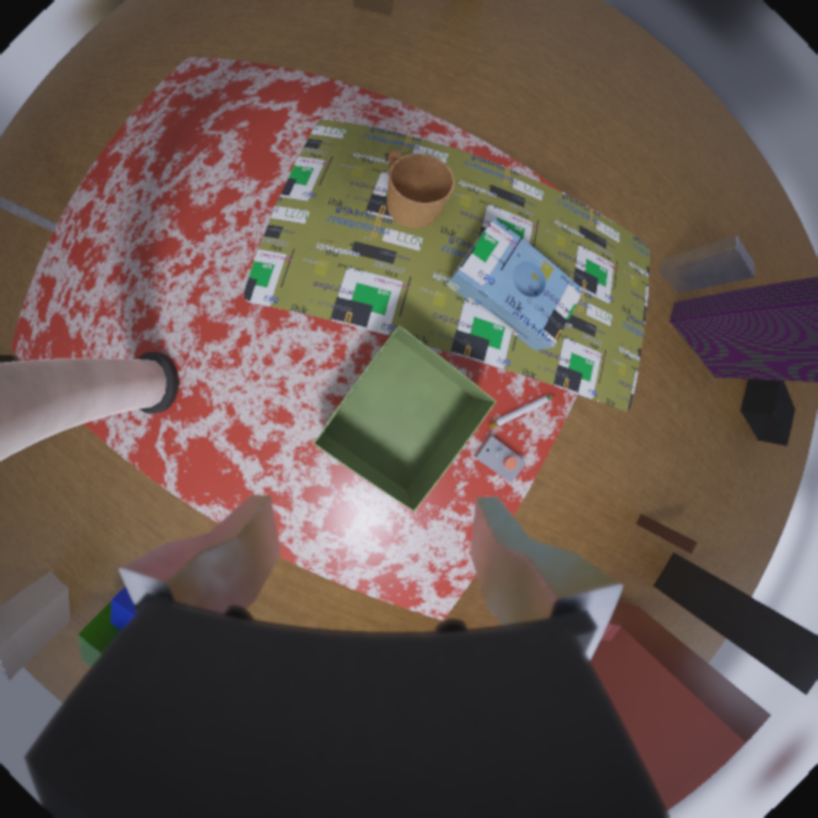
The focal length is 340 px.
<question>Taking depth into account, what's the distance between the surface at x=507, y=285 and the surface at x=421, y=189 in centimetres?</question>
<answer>19.6 cm</answer>
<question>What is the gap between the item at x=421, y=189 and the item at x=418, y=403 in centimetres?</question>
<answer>15.5 cm</answer>
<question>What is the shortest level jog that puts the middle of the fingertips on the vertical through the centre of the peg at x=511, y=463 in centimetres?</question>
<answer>21.0 cm</answer>
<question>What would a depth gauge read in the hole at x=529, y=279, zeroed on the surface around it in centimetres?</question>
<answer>1.8 cm</answer>
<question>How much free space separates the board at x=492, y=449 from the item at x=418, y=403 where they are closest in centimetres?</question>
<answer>4.8 cm</answer>
